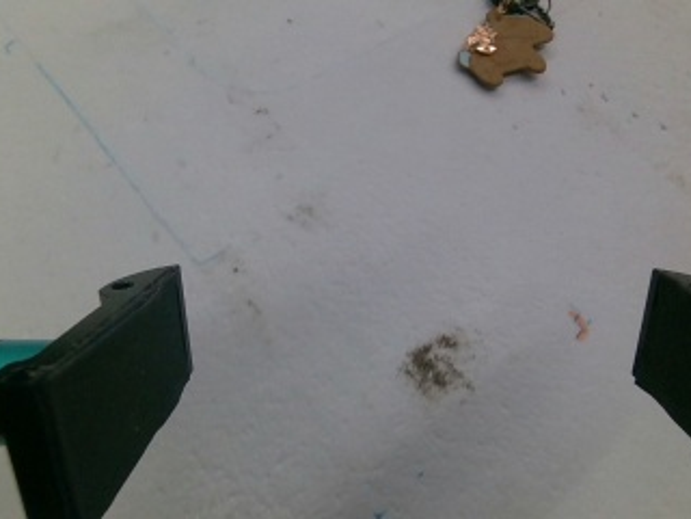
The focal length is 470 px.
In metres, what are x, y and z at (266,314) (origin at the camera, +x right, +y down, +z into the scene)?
(-0.027, 0.019, 0.162)

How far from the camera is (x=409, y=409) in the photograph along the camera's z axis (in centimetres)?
14.9

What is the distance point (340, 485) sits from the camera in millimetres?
138

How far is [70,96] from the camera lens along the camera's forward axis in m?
0.20

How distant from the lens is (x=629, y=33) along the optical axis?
9.86 inches

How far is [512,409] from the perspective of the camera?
5.92 inches

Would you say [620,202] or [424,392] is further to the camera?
[620,202]

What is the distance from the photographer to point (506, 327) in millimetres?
164

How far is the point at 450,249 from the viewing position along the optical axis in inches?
7.00

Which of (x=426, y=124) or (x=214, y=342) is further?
(x=426, y=124)

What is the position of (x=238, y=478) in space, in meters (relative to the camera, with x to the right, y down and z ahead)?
(-0.031, 0.064, 0.138)

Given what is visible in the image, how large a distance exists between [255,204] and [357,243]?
0.138 ft

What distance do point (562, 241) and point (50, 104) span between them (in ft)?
0.72

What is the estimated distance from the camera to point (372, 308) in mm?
165

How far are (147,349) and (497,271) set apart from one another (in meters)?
0.13

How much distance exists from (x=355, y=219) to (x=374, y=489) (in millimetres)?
94

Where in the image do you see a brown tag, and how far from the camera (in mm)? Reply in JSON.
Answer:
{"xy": [504, 44], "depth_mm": 230}

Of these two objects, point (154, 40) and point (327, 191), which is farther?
point (154, 40)
